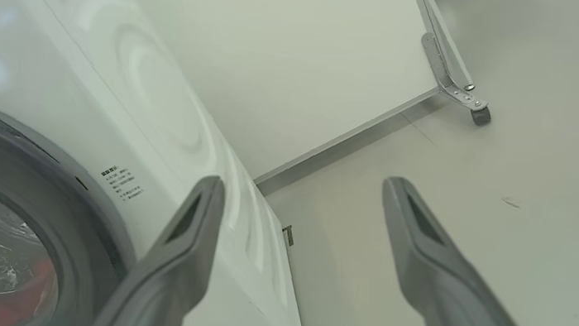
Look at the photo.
Operator: Tell me how far it is between the caster located at (x=479, y=116) and the white washing machine located at (x=32, y=60). Roughly is fine. Reply in plain English.
Robot: They're about 97 cm apart.
Operator: closer one? the caster located at (x=479, y=116) / the white washing machine located at (x=32, y=60)
Reply in plain English.
Robot: The white washing machine.
Operator: How far is the surface at (x=279, y=102) located from the surface at (x=256, y=57)? Roughly is fine. Reply in plain English.
Robot: They're about 13 cm apart.
Operator: The surface at (x=11, y=152) or the surface at (x=433, y=32), which one's closer? Reply in plain English.
Robot: The surface at (x=11, y=152), I think.
Operator: Give me the depth of the surface at (x=256, y=57). Roughly is fine. Reply in plain English.
Robot: Around 105 cm.
Operator: Say which is more distant from the camera: the surface at (x=281, y=95) or the surface at (x=165, y=147). Reply in plain English.
Robot: The surface at (x=281, y=95) is the more distant one.
